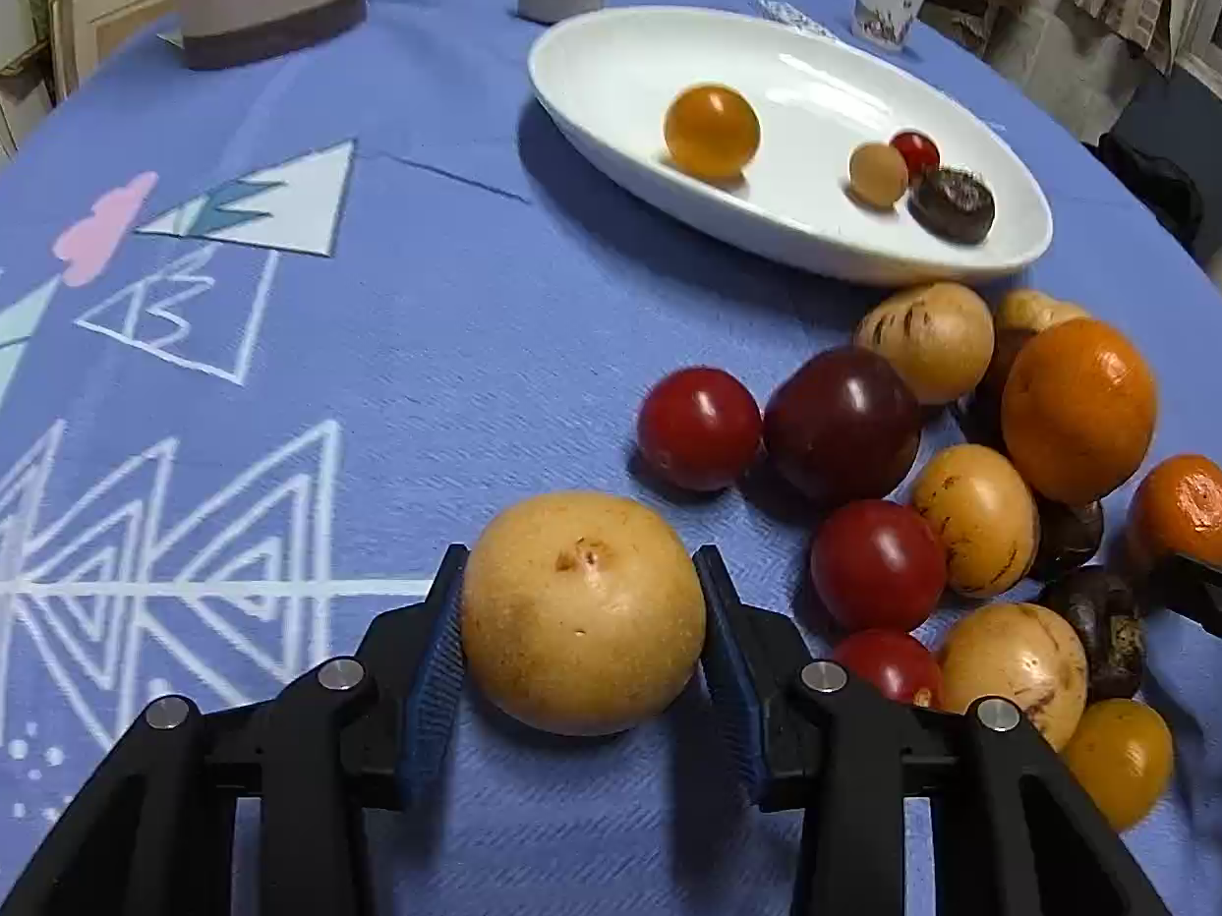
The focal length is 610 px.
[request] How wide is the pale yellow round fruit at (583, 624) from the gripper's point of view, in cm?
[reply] Somewhere near 4.2 centimetres.
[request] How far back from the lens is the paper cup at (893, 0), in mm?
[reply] Around 404 millimetres.
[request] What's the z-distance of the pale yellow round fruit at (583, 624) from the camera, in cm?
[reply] The depth is 8.8 centimetres.
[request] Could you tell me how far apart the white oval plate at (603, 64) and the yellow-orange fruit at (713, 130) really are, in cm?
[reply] It comes to 11.0 centimetres.
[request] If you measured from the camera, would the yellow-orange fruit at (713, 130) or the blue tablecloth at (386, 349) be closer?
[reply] Pretty sure it's the blue tablecloth.
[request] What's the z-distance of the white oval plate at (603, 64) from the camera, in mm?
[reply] Its depth is about 278 millimetres.
